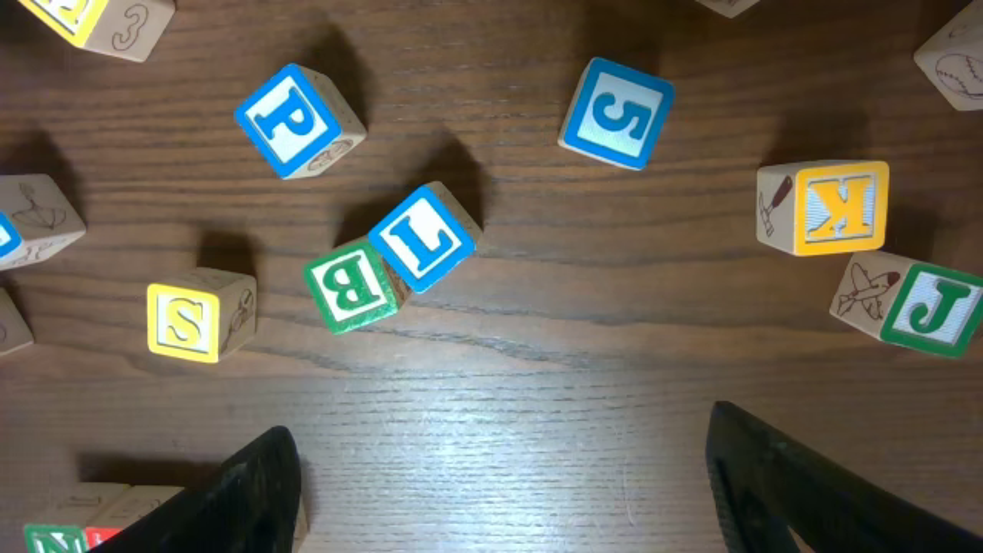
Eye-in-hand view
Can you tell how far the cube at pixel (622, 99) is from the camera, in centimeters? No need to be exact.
17 centimeters, roughly.
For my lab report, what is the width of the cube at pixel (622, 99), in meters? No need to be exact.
Probably around 0.03 meters.
